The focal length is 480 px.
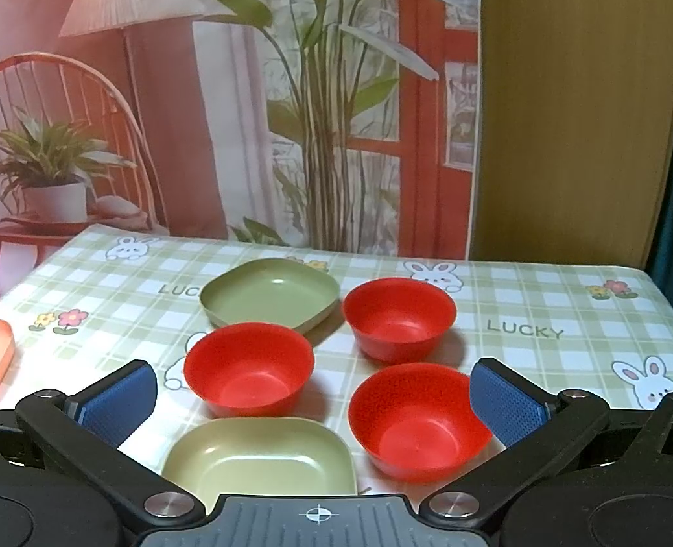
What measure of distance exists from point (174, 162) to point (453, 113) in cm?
45.4

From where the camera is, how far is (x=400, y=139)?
681mm

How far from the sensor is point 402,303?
561mm

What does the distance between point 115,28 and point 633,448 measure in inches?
30.80

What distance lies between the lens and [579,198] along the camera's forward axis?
689 mm

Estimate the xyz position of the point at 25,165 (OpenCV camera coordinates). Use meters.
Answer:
(-0.589, -0.200, 0.763)

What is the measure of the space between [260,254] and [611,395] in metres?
0.530

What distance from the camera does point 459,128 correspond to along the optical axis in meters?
0.656

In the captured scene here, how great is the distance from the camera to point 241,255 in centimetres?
73.1

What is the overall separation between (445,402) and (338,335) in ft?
0.561

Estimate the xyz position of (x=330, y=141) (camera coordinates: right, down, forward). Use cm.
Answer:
(-0.8, -19.6, 70.2)

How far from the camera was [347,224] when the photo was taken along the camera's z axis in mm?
774

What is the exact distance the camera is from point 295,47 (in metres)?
0.624

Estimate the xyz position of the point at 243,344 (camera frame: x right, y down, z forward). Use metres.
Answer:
(-0.095, 0.074, 0.487)

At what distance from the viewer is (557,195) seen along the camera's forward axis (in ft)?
2.272

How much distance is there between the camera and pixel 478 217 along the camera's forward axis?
731mm

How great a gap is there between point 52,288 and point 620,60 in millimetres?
914

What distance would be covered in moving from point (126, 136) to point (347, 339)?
50.6 cm

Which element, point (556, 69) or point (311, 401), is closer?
point (311, 401)

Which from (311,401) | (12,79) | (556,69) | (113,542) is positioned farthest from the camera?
(12,79)

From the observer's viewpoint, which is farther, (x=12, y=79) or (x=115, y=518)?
(x=12, y=79)

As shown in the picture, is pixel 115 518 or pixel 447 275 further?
pixel 447 275

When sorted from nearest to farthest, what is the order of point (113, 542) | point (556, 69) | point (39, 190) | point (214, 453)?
point (113, 542)
point (214, 453)
point (556, 69)
point (39, 190)
